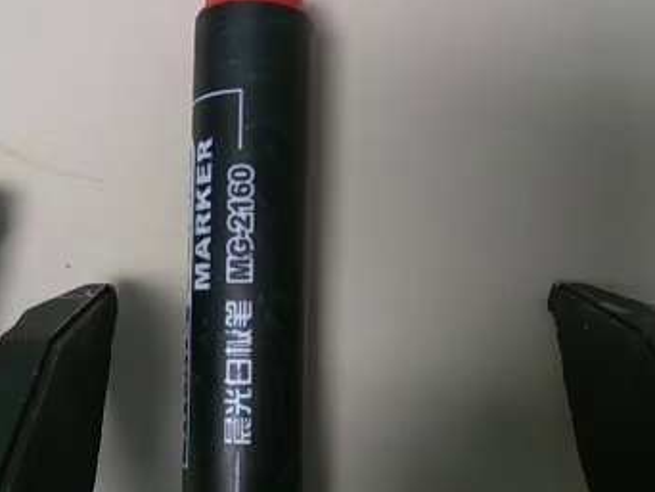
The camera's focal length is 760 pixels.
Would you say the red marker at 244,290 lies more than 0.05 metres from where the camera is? yes
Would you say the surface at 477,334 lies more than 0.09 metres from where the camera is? yes
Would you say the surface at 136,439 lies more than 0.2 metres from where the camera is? no
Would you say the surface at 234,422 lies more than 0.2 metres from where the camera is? no
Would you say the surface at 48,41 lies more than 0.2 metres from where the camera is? no
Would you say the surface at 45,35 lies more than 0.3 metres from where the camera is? no
